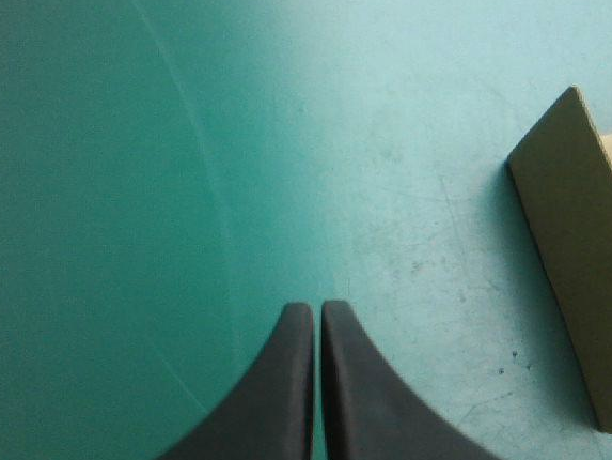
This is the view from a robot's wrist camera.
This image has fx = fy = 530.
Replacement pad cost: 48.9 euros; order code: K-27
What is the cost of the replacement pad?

48.9 euros

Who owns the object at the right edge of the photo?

Can't tell from the photo.

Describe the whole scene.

A worn teal-green surface with scuffs and faint curved lines fills most of the view. A box-like object with a dark olive-brown side is partly visible at the right edge. Two dark gripper fingers reach in from the bottom.

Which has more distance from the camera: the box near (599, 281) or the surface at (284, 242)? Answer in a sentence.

That's the surface at (284, 242).

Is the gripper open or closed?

Almost fully closed, with a narrow gap.

